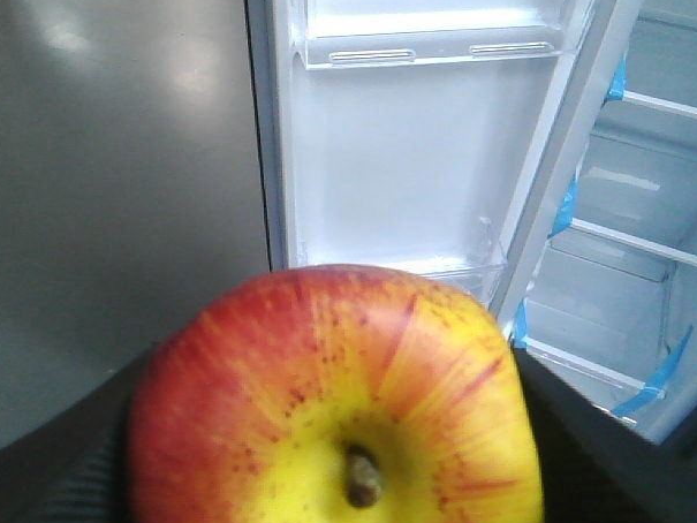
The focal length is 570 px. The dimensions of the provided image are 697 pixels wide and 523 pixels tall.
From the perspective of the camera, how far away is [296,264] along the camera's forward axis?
772mm

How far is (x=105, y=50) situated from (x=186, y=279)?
1.31m

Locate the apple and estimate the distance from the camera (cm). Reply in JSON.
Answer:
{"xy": [336, 406], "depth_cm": 8.7}

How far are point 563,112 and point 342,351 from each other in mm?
688

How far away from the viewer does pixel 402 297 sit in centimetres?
9.2

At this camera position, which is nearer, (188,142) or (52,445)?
(52,445)

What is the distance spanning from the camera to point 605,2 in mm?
614

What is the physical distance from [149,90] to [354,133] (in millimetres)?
1657

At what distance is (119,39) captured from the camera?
2.36 m

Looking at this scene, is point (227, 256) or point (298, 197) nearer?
point (298, 197)

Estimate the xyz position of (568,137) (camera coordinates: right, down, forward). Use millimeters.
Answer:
(285, -161, 741)

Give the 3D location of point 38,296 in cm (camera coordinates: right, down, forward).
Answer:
(-78.3, 8.9, 143.9)

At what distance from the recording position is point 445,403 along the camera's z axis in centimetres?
8.7

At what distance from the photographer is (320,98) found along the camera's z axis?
24.74 inches

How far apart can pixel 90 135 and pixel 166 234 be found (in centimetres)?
56.6

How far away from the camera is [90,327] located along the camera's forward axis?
139.7cm

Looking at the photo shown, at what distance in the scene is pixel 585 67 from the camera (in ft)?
2.19
